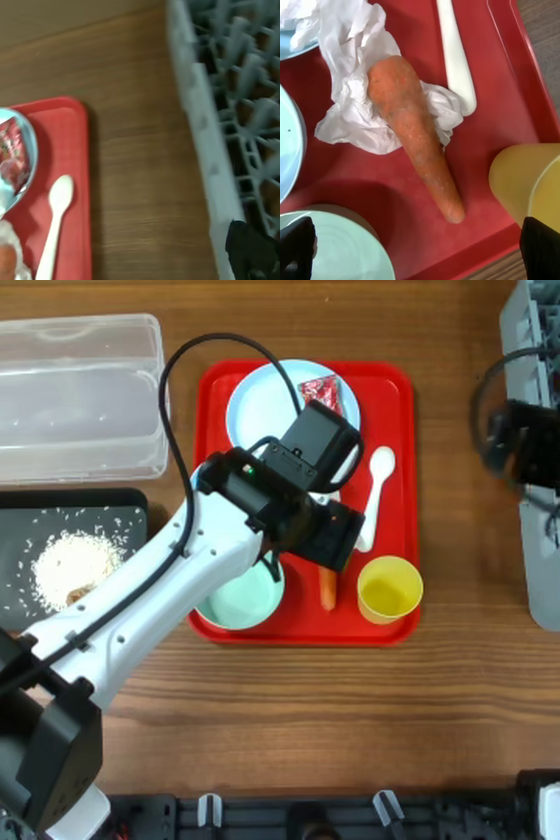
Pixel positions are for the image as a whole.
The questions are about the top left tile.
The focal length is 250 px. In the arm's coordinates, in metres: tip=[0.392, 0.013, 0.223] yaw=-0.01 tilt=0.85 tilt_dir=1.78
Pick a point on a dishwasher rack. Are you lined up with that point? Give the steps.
Dishwasher rack: pixel (272, 93)
Where the gripper would land if lowered vertically: (153, 239)
Gap right in the picture ≈ 0.161 m
Gap up in the picture ≈ 0.174 m
Picture right, in the arm's axes = (cos(yaw), sin(yaw)) = (cos(-0.01), sin(-0.01)) = (1.000, -0.010)
Picture up, in the arm's axes = (-sin(yaw), cos(yaw)) = (0.010, 1.000)
Move = gap right × picture right + gap up × picture up = 0.161 × (1.000, -0.010) + 0.174 × (0.010, 1.000) = (0.163, 0.172) m
Goal = tip + move = (0.392, 0.013) + (0.163, 0.172) = (0.555, 0.185) m
Distance to move = √(0.163² + 0.172²) = 0.237 m
Lined up (within 0.02 m)? 0.237 ≥ 0.02, so no
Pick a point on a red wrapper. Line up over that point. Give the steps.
Red wrapper: pixel (12, 152)
Where the gripper would land if lowered vertically: (153, 239)
Gap right in the picture ≈ -0.198 m
Gap up in the picture ≈ 0.121 m
Picture right, in the arm's axes = (cos(yaw), sin(yaw)) = (cos(-0.01), sin(-0.01)) = (1.000, -0.010)
Picture up, in the arm's axes = (-sin(yaw), cos(yaw)) = (0.010, 1.000)
Move = gap right × picture right + gap up × picture up = -0.198 × (1.000, -0.010) + 0.121 × (0.010, 1.000) = (-0.197, 0.123) m
Goal = tip + move = (0.392, 0.013) + (-0.197, 0.123) = (0.195, 0.136) m
Distance to move = √((-0.197)² + 0.123²) = 0.232 m
Lined up before moving (within 0.02 m)? 0.232 ≥ 0.02, so no
